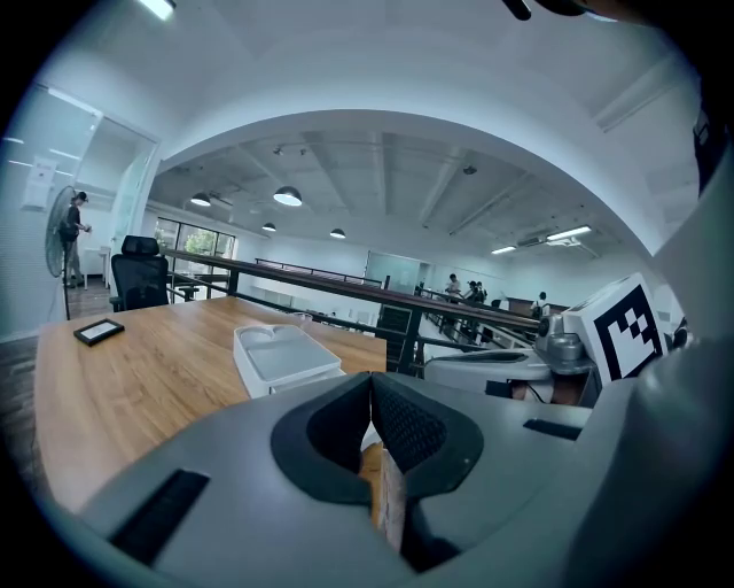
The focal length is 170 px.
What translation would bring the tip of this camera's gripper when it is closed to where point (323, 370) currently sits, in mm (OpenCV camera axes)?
(-109, 128, 264)

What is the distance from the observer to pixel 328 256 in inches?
241.32

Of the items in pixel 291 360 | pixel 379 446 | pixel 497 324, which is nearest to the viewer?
pixel 379 446

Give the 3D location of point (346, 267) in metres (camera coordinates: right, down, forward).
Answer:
(-0.749, -0.884, 6.119)

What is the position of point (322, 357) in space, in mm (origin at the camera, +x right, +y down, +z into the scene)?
(-112, 164, 409)

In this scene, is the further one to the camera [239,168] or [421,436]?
[239,168]

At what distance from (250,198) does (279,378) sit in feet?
22.449

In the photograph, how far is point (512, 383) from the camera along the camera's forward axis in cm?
9.2

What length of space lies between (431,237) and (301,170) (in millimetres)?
4672

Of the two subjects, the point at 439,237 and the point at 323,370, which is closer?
the point at 323,370

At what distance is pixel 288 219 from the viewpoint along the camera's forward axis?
603.9 centimetres

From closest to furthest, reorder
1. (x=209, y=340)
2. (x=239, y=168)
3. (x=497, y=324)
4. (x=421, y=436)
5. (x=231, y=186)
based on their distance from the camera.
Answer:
(x=421, y=436)
(x=209, y=340)
(x=497, y=324)
(x=239, y=168)
(x=231, y=186)

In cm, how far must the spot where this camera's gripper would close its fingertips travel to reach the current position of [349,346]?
61.0

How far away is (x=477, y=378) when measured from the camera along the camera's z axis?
0.345ft

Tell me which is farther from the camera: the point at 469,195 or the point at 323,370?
the point at 469,195

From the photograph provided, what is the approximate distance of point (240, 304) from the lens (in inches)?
33.97

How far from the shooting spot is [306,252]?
6149 mm

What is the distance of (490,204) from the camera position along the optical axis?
11.689 feet

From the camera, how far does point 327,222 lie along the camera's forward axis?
19.717 feet

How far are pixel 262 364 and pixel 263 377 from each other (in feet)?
0.138

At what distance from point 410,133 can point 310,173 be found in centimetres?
387.5

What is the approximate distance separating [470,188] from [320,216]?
193.96 inches

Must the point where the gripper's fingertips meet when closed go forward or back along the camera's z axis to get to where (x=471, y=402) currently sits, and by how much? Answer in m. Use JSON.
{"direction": "back", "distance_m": 0.048}

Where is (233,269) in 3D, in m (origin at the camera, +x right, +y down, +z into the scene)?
(-0.965, -0.161, 1.058)

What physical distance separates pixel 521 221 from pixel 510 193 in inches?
57.72

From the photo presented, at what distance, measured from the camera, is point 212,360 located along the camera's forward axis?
0.371 metres

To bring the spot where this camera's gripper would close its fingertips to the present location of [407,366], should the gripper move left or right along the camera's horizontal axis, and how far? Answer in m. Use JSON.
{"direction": "right", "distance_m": 0.231}
